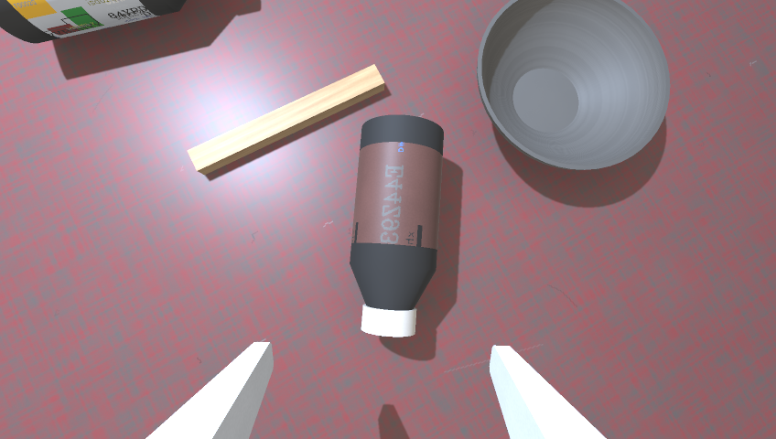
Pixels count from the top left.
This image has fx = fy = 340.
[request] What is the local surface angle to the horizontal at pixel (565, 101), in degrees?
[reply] 0
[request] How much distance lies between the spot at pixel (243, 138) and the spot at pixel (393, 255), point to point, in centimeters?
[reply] 12.3
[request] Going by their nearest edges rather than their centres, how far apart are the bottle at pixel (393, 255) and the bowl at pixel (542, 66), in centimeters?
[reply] 2.8
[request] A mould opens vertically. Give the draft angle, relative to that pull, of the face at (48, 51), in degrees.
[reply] 90
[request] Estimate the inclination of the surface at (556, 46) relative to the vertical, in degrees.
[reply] 55
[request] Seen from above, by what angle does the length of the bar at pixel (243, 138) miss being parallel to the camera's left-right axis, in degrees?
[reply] 28
